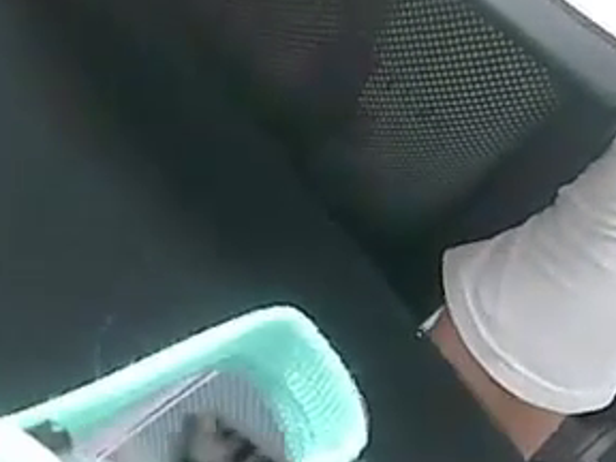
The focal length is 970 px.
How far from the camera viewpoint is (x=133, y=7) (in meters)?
0.595

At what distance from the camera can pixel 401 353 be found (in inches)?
20.10

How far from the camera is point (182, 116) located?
21.58 inches

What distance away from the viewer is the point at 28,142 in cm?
47.0

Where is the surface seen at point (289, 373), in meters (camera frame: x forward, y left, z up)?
(0.176, 0.003, -0.026)

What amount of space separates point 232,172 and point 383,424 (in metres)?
0.163

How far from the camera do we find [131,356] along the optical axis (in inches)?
16.40

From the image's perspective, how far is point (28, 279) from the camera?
0.414 meters

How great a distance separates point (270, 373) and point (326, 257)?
14.07 inches

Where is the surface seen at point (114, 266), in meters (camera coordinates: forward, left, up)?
(0.446, 0.090, -0.016)

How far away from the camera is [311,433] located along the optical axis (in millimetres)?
178

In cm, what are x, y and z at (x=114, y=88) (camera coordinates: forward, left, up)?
(53.3, 10.6, 7.9)

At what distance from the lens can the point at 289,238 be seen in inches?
20.70

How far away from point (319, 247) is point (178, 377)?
0.379 metres

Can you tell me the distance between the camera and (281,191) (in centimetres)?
54.9

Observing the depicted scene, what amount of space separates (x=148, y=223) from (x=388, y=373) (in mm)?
142
